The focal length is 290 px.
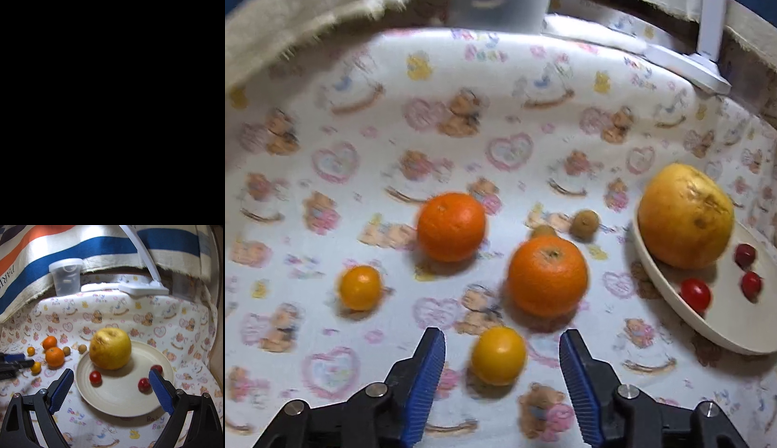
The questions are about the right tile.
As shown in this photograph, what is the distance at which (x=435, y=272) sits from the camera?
0.623 ft

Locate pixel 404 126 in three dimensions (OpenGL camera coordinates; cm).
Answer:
(-6.5, 6.9, -18.5)

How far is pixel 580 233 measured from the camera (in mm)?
226

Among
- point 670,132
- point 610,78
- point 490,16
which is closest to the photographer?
point 490,16

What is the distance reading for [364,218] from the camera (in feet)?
0.685

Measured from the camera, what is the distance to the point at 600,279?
7.87 inches

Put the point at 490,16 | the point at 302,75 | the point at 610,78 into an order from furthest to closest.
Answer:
the point at 610,78 → the point at 490,16 → the point at 302,75

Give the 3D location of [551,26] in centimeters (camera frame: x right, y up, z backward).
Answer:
(4.2, 16.9, -20.1)

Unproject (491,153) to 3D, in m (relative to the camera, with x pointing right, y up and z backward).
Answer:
(-0.007, 0.054, -0.218)

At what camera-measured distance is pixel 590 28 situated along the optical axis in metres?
0.214

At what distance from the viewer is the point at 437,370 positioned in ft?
0.312

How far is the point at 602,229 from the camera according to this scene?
0.807 feet

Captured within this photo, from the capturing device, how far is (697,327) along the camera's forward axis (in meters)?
0.150

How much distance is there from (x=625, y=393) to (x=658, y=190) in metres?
0.172

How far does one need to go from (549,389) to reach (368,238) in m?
0.165

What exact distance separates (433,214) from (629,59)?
0.197 m

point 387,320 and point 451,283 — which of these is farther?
point 451,283

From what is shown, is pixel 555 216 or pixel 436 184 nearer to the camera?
pixel 436 184

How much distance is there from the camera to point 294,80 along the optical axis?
13.5cm

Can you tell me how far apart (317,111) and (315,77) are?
0.024m

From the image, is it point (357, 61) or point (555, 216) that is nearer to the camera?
point (357, 61)

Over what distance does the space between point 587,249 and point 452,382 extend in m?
0.145
